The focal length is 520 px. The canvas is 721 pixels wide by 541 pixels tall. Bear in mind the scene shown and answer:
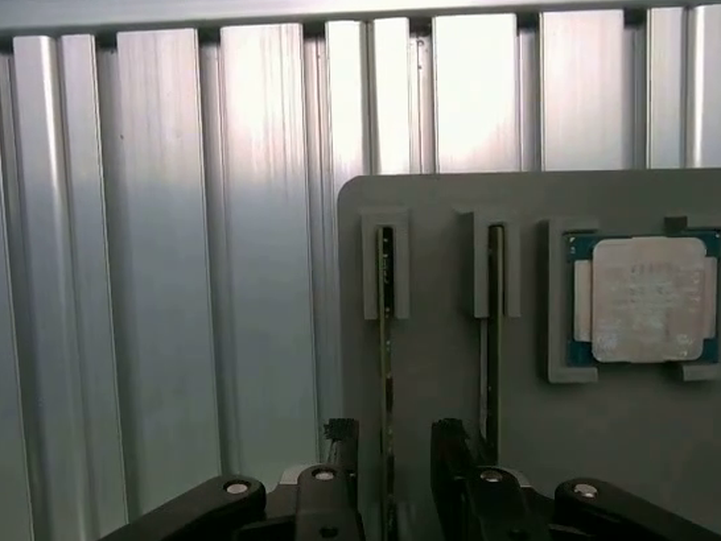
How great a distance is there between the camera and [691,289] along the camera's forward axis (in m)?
0.177

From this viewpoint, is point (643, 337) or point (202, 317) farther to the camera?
point (202, 317)

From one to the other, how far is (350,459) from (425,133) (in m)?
0.128

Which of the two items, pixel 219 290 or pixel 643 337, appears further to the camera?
pixel 219 290

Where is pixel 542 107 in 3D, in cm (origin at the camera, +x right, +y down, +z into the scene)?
(6.8, -6.1, 19.6)

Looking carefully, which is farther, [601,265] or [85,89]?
[85,89]

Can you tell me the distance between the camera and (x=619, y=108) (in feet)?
0.643

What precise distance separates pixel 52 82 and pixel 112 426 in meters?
0.139

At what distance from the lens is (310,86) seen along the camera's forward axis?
20.1 cm

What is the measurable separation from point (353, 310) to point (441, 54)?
4.01 inches

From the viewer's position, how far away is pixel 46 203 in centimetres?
20.3

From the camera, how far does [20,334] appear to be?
0.206 m

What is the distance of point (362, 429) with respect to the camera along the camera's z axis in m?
0.196

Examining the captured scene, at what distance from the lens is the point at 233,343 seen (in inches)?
8.08

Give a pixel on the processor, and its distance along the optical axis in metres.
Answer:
(646,300), 0.177 metres

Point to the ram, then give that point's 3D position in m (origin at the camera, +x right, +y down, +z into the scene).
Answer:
(387,337), at (0.009, 0.023, 0.180)

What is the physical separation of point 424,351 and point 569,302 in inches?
2.12

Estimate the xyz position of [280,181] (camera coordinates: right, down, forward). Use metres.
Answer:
(-0.031, -0.034, 0.202)

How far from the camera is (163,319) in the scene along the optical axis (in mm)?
205

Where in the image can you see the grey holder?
(618, 482)
